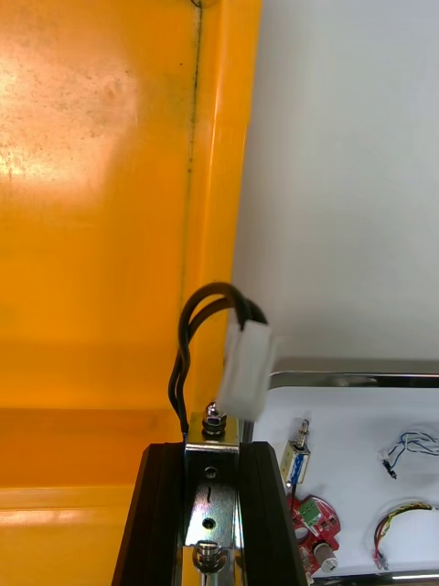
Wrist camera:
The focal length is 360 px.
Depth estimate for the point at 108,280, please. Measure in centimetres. 23.7
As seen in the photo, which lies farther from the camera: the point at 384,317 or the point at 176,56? point at 384,317
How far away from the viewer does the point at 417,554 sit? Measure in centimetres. 34.5
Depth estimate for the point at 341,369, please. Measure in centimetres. 27.7
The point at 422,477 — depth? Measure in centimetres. 31.7
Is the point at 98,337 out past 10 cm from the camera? yes
